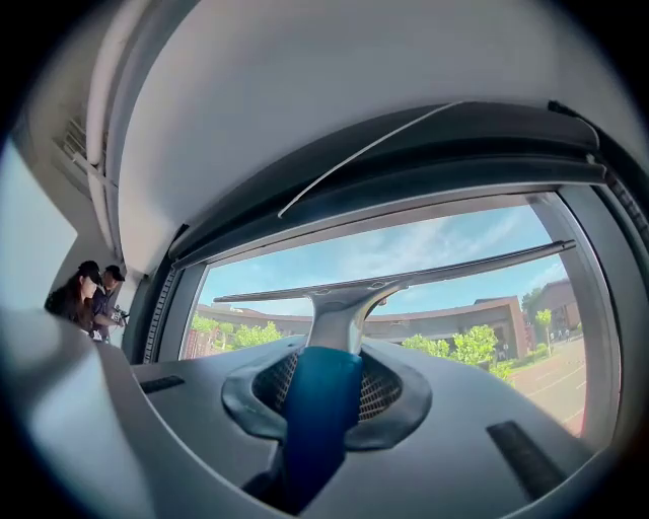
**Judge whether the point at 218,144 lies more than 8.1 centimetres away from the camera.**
Yes

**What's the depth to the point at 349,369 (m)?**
0.073

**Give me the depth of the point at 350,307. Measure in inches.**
3.9

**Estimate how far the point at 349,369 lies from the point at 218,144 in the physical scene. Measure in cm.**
32.7

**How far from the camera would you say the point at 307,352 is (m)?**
0.081

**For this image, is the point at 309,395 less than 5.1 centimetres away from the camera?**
No

